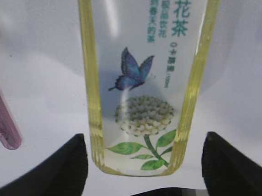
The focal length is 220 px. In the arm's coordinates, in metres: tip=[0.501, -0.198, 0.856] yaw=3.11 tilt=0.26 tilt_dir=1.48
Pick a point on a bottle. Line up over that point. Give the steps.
Bottle: at (147, 82)
Spot straight below the gripper: (143, 139)
Offset right in the picture ≈ 0.001 m
Offset up in the picture ≈ 0.037 m
Picture right, in the arm's axes = (cos(yaw), sin(yaw)) = (cos(3.11), sin(3.11)) = (-1.000, 0.032)
Picture up, in the arm's axes = (-sin(yaw), cos(yaw)) = (-0.032, -1.000)
Move = offset right × picture right + offset up × picture up = 0.001 × (-1.000, 0.032) + 0.037 × (-0.032, -1.000) = (-0.002, -0.037) m
Target = tip + move = (0.501, -0.198) + (-0.002, -0.037) = (0.499, -0.235) m
Length of the move = √((-0.002)² + (-0.037)²) = 0.037 m
Lined up before moving (within 0.02 m)? 0.037 ≥ 0.02, so no
